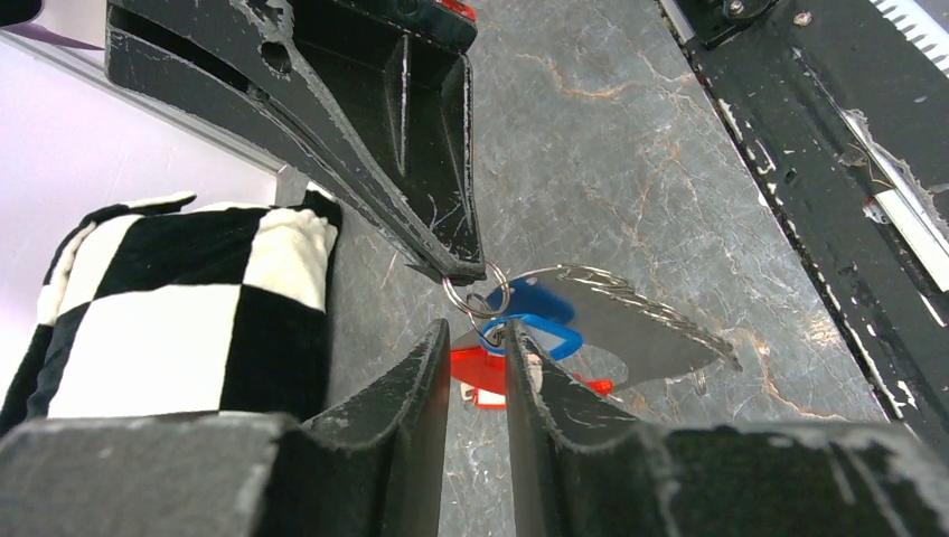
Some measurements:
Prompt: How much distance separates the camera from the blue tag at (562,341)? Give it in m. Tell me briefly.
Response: I'd estimate 0.174 meters.

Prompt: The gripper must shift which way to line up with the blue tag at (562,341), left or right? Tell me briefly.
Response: From what I can see, right.

